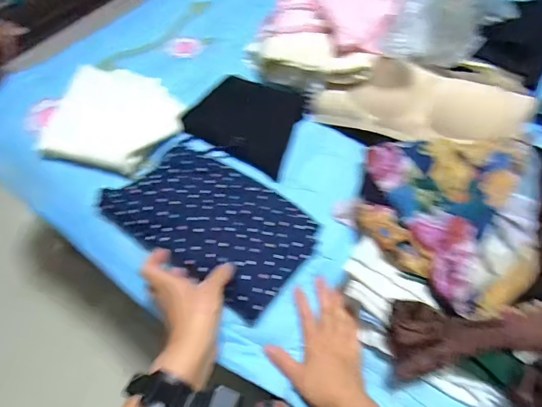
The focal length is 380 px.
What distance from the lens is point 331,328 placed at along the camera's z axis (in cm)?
51.1

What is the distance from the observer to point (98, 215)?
0.565 meters

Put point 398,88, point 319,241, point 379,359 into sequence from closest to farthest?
1. point 379,359
2. point 319,241
3. point 398,88

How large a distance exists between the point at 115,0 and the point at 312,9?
1370 mm

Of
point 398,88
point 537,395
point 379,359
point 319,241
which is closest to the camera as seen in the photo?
point 537,395

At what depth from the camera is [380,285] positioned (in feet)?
1.584

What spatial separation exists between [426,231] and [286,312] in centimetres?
21.4

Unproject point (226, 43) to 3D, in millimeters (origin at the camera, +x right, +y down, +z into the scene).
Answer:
(-94, -337, 800)

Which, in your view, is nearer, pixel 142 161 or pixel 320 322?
pixel 320 322

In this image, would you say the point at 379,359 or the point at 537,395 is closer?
the point at 537,395

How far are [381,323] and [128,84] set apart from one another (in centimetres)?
54.3

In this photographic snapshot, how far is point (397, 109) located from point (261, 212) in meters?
0.293

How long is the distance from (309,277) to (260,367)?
5.39 inches

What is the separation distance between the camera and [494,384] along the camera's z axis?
16.96 inches

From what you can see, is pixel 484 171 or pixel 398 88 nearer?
pixel 484 171

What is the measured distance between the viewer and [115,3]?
1670 millimetres

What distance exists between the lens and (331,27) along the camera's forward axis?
0.644 m

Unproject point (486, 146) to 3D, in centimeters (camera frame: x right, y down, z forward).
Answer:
(31.4, -8.3, 55.1)

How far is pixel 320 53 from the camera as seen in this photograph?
2.156 ft

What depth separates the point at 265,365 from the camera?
48.7 centimetres

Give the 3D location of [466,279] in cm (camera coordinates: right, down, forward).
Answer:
(22.9, 9.0, 44.4)

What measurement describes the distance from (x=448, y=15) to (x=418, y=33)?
49mm

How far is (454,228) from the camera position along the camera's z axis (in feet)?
1.540
